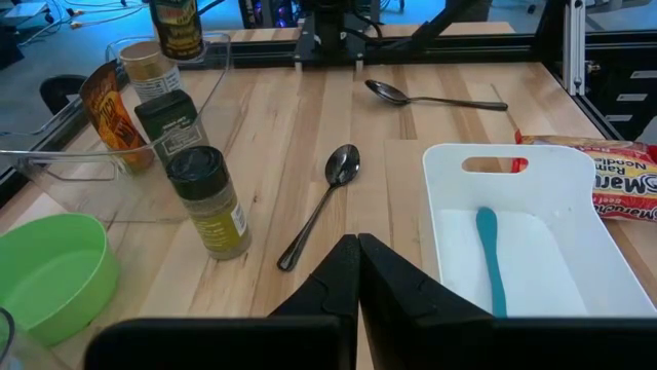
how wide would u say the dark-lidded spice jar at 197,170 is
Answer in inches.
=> About 1.6in.
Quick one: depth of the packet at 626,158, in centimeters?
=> Its depth is about 31.3cm.
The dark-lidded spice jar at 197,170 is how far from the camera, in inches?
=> That's 10.0in.
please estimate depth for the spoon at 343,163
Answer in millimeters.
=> 379mm from the camera.
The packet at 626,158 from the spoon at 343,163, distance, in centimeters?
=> It comes to 27.5cm.
